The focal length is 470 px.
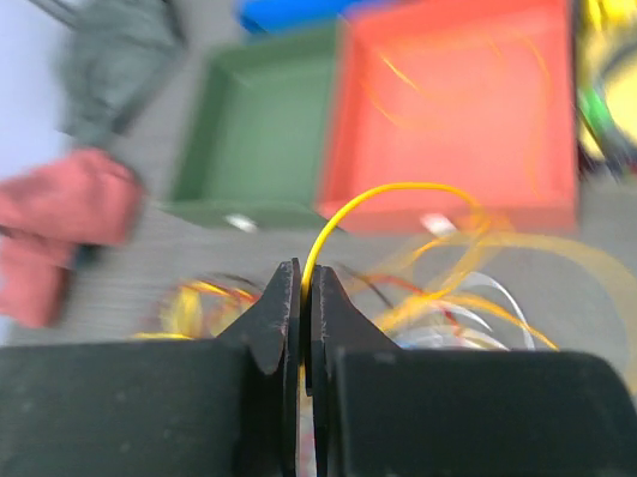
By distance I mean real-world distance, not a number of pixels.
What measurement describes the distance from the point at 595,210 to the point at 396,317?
16.7 cm

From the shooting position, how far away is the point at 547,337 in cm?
32.7

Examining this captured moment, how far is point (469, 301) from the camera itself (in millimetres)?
360

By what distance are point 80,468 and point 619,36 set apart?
17.38 inches

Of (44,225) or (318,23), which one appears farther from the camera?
(44,225)

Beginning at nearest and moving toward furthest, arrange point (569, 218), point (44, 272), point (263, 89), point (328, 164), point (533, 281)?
point (569, 218)
point (533, 281)
point (328, 164)
point (263, 89)
point (44, 272)

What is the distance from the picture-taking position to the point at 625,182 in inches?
12.77

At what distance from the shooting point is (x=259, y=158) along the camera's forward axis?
515mm

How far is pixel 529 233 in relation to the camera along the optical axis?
35.2 cm

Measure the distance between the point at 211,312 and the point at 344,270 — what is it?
15.5 cm

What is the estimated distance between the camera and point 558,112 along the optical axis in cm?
36.6

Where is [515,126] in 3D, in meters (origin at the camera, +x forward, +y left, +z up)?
(0.381, -0.161, 0.092)

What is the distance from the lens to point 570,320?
0.323 metres

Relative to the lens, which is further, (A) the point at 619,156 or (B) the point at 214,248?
(B) the point at 214,248

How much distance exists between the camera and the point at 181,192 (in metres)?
0.501

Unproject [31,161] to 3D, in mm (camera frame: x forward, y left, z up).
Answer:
(754, 467, 126)

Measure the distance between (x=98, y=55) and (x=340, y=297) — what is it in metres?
0.700

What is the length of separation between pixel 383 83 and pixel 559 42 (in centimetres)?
15.7

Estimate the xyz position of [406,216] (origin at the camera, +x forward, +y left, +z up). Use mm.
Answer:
(357, -66, 17)

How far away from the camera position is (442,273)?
37.7 cm

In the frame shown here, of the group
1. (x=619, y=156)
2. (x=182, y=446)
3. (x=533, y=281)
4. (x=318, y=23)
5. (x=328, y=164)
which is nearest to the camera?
(x=182, y=446)

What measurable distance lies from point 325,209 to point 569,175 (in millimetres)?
173
